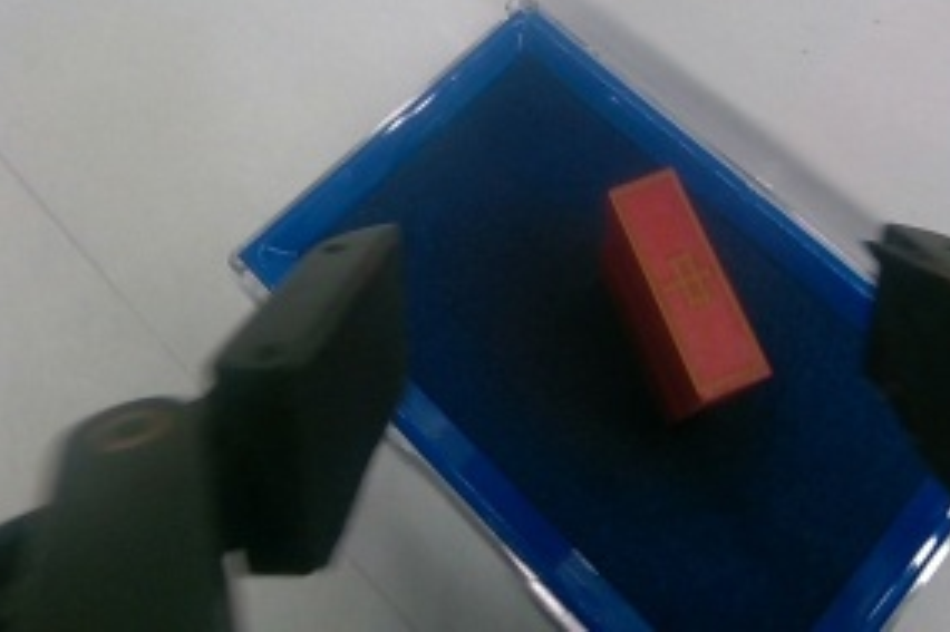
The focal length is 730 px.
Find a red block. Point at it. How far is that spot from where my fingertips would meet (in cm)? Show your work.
Where the fingertips would meet: pixel (628, 272), depth: about 11.2 cm
Red block: pixel (690, 292), depth: about 9.9 cm
Forward = object depth - fingertip depth = 9.9 - 11.2 = -1.3 cm
Right of the fingertips: about 0.8 cm
Down from the fingertips: about 0.2 cm
Total distance = sqrt(forward^2 + right^2 + down^2) = sqrt((-1.3)^2 + 0.8^2 + 0.2^2) = 1.5 cm
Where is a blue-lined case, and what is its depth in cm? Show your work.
Pixel: (369, 205)
Edges: (476, 520), (794, 224)
Size in the image = sqrt((794 - 476)^2 + (520 - 224)^2) = 434 px
Physical size: about 8.3 cm
Depth = focal length * physical size / size in the image = 730 * 8.3 / 434 = 14.0 cm
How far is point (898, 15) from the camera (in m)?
0.181
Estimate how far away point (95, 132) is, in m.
0.174
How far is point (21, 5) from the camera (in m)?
0.186
